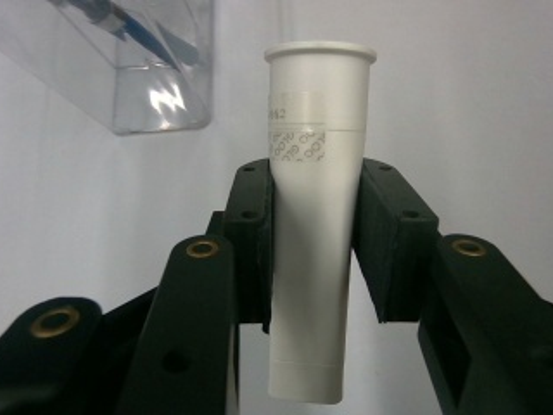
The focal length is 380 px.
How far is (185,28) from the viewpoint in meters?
0.173

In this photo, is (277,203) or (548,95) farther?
(548,95)

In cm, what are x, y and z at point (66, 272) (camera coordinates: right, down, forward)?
(-11.1, 3.4, 20.1)

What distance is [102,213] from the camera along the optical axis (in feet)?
0.672

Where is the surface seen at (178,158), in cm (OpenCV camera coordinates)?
(-5.3, -2.7, 20.5)

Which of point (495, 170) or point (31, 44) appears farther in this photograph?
point (495, 170)

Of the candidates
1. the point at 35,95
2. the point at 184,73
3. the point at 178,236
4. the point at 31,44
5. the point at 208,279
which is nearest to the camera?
the point at 208,279

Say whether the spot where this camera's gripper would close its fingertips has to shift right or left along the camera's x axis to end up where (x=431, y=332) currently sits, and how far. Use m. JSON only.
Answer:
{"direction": "right", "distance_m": 0.020}

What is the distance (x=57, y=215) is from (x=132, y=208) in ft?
0.142

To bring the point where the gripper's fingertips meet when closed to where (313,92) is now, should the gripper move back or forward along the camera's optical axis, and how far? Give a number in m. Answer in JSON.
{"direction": "back", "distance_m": 0.018}

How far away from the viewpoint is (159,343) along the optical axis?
0.176ft

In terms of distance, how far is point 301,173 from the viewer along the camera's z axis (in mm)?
97

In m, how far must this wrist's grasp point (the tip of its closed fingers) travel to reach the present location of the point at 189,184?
0.109

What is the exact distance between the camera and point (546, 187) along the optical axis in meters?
0.174

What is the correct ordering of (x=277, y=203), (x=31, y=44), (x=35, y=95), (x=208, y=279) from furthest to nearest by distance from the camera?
(x=35, y=95)
(x=31, y=44)
(x=277, y=203)
(x=208, y=279)

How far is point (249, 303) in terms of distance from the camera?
3.32 inches

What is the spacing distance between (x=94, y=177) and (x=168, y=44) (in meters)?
0.095

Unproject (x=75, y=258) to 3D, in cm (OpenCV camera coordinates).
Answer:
(-10.7, 2.7, 20.2)

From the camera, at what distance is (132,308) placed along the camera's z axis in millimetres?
72

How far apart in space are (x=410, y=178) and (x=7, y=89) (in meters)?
0.241

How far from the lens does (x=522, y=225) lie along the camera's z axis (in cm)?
17.2

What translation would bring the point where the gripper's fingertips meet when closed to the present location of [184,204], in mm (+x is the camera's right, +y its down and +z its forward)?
(-62, -3, 88)

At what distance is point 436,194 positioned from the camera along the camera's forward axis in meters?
0.181

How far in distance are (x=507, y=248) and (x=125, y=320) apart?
0.556 ft

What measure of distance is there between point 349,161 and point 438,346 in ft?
0.159

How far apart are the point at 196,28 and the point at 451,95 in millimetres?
135

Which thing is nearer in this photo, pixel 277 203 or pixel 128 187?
pixel 277 203
